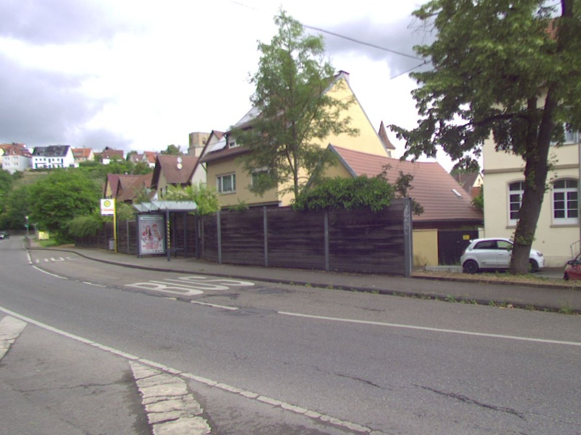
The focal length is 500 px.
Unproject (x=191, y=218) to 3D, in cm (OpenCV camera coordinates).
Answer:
(-488, 5, 2520)

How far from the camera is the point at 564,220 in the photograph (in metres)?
23.0

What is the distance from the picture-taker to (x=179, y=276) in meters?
17.7

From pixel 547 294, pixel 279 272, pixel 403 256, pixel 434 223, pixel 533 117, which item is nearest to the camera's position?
pixel 547 294

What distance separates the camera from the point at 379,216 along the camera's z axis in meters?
13.8

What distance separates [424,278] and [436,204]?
2021cm

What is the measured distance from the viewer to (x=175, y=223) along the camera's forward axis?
86.5 ft

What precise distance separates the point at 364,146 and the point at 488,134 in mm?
24910

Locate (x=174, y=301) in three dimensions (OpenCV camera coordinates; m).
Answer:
(-2.71, 1.93, 11.94)

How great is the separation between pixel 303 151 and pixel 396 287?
6.02 m

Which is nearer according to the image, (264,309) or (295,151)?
(264,309)

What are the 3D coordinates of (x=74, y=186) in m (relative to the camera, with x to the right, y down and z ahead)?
(-20.53, -2.81, 49.38)

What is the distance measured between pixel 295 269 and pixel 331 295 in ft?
16.5

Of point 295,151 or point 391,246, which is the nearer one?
point 391,246

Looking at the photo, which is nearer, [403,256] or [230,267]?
[403,256]

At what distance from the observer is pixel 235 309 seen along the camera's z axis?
10484 mm

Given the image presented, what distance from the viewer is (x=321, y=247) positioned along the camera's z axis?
15.5m

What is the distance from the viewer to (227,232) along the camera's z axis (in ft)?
63.8

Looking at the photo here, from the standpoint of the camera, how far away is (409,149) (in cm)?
1475

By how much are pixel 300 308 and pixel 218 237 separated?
10.4 meters

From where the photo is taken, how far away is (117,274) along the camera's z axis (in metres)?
19.7

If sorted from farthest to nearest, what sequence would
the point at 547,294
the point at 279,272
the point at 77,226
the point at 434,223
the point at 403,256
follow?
1. the point at 77,226
2. the point at 434,223
3. the point at 279,272
4. the point at 403,256
5. the point at 547,294

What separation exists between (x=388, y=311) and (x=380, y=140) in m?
33.0
